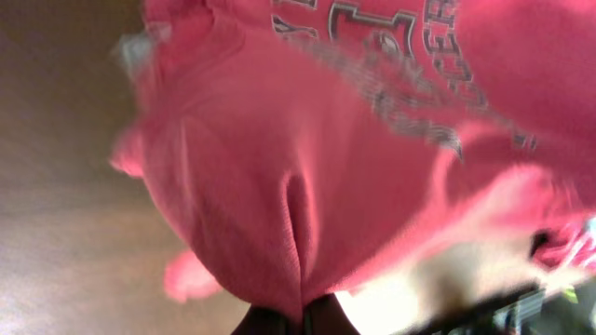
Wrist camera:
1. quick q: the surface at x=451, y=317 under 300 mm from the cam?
nope
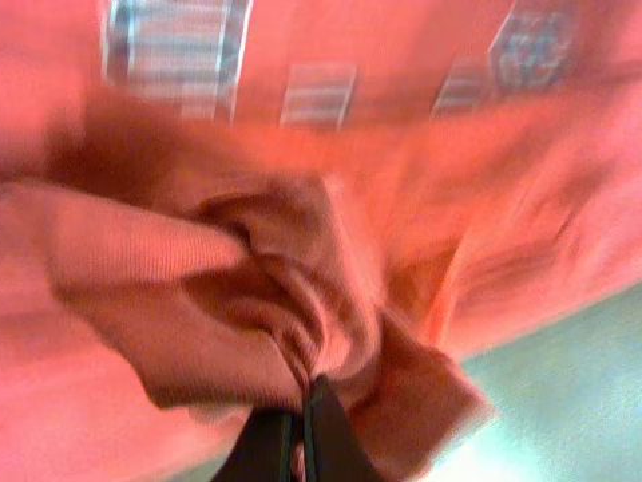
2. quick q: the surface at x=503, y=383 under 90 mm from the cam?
nope
